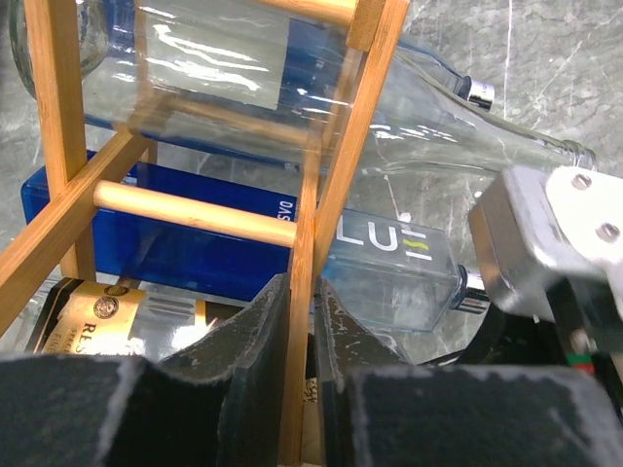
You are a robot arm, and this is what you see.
What's the distance to the spot at pixel (200, 50) from the camera position?
=> 0.195 m
Say which is nearer to the lens: the spot at pixel (580, 250) or the spot at pixel (587, 33).
=> the spot at pixel (580, 250)
How far is the spot at pixel (178, 381) away from the spot at pixel (587, 33)?
=> 0.555 m
